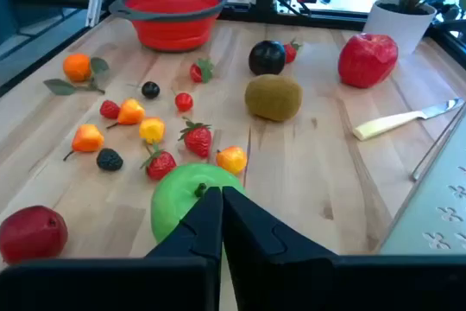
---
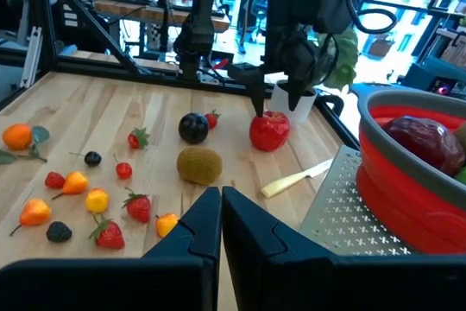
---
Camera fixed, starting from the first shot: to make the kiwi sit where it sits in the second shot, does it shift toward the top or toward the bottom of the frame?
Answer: toward the bottom
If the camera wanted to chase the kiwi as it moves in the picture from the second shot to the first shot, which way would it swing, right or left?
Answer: right
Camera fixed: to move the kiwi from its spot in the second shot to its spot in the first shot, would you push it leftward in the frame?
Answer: no
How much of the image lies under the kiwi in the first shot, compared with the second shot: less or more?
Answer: more
